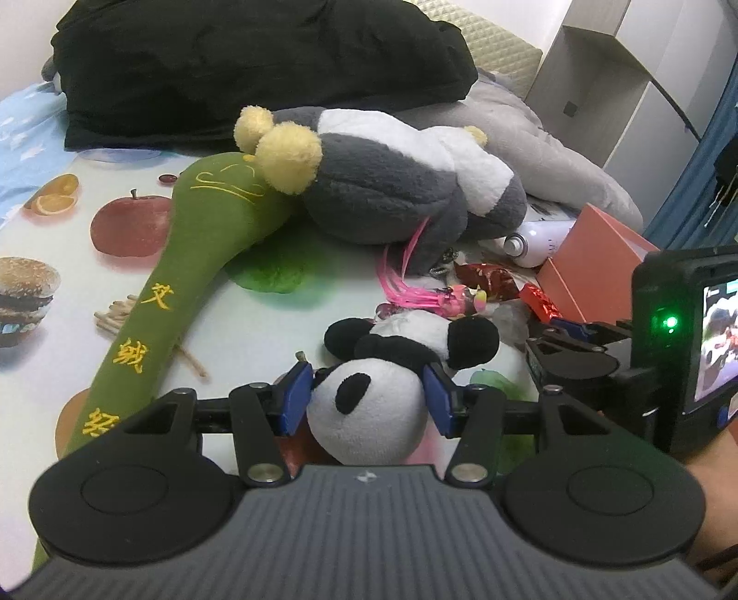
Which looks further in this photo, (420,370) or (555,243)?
(555,243)

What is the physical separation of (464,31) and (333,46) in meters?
1.541

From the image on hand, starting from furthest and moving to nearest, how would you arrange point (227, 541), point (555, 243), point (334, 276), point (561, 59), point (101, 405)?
point (561, 59) → point (555, 243) → point (334, 276) → point (101, 405) → point (227, 541)

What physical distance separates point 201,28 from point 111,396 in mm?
418

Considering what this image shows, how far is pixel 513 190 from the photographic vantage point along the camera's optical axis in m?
0.329

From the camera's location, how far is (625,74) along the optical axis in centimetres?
125.2

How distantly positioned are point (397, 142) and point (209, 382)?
0.714 ft

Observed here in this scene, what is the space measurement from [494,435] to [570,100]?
231.5 centimetres

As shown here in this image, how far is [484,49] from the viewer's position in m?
1.425

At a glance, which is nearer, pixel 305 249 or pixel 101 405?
pixel 101 405

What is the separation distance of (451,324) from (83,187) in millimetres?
347

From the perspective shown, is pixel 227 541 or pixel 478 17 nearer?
pixel 227 541

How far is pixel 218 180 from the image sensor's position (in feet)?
0.740

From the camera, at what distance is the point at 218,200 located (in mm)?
215

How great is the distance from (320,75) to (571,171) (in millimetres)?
541

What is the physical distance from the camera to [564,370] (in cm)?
15.0

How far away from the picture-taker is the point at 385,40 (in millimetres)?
366

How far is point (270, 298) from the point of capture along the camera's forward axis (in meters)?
0.232

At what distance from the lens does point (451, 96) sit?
17.50 inches

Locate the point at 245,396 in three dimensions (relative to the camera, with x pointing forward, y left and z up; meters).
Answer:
(0.096, 0.037, -0.032)

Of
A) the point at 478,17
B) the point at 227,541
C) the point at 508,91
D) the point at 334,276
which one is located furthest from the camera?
the point at 478,17

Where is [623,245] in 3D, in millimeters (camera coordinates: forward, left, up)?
(273, -254, 45)

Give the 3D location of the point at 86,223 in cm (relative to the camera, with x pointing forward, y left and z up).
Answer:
(21.2, 23.4, 5.5)
